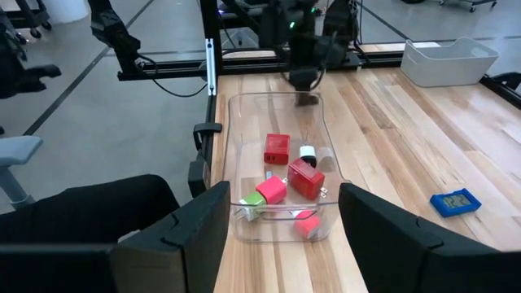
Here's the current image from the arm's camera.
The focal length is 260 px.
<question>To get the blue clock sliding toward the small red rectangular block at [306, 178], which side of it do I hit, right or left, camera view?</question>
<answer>right</answer>
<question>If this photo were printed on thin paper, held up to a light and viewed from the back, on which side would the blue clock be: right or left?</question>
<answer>left</answer>
